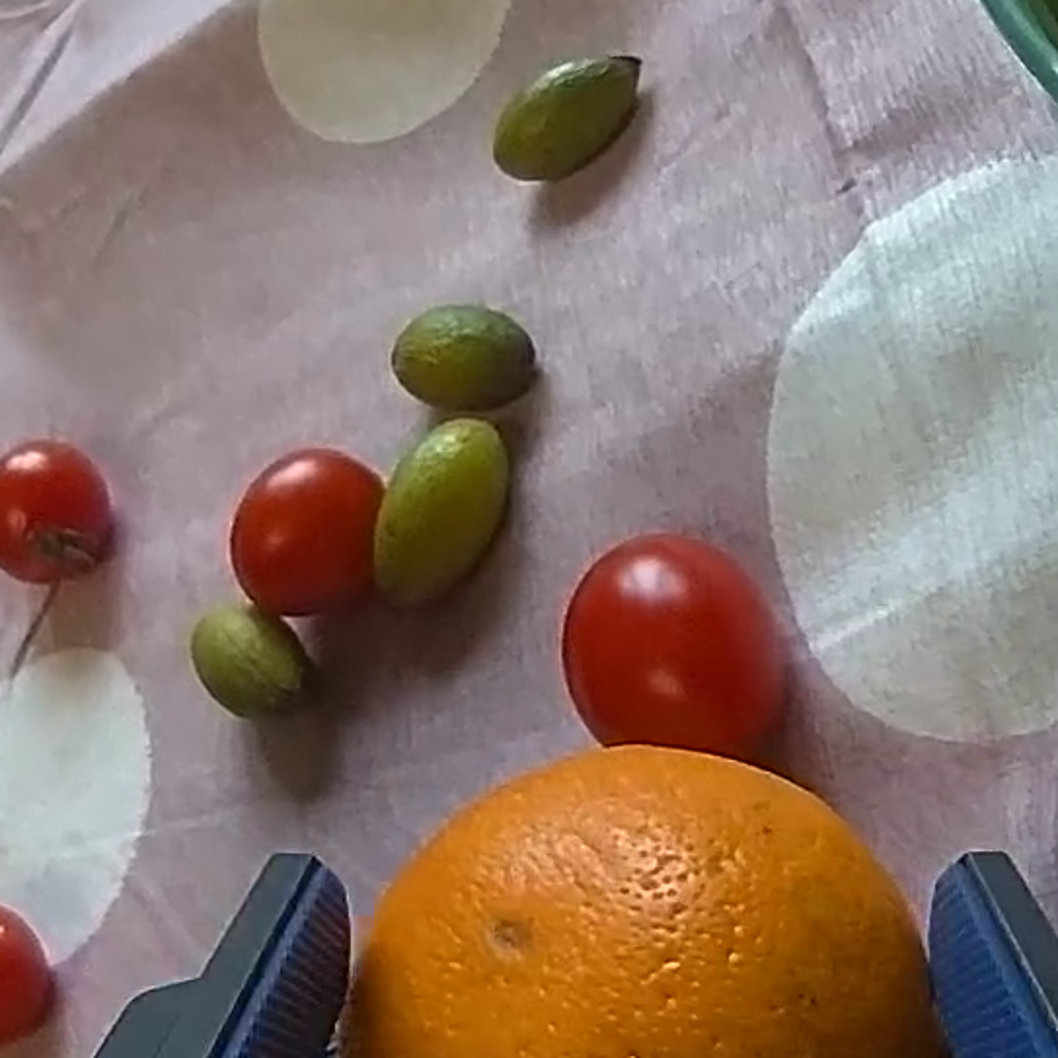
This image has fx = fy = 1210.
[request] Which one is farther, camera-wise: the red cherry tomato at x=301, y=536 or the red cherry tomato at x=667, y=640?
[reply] The red cherry tomato at x=301, y=536.
